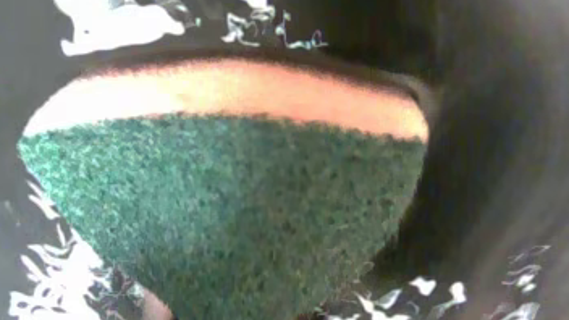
(1) What distance is the surface at (487, 115) from the camera at?
A) 2 cm
B) 1 cm
C) 9 cm
D) 5 cm
Solution: C
(2) I'd like the distance from the camera to the surface at (451, 159).
A) 9 cm
B) 33 cm
C) 5 cm
D) 18 cm
Solution: A
(3) Where along the depth axis is the surface at (20, 311), counting from the camera?
A) 15 cm
B) 7 cm
C) 11 cm
Solution: C
(4) If I'm looking through this camera, how far away is the surface at (476, 168)?
A) 6 cm
B) 9 cm
C) 15 cm
Solution: B
(5) quick q: the surface at (314, 16) under 20 cm from the cam?
A) Yes
B) No
Solution: A
(6) Estimate the distance that separates the surface at (455, 282) and the surface at (20, 311).
A) 6 cm
B) 9 cm
Solution: B
(7) Give me the depth of the surface at (455, 282).
A) 1 cm
B) 10 cm
C) 5 cm
D) 2 cm
Solution: B
(8) What is the distance between the camera and the surface at (445, 99)?
A) 5 cm
B) 15 cm
C) 9 cm
Solution: C
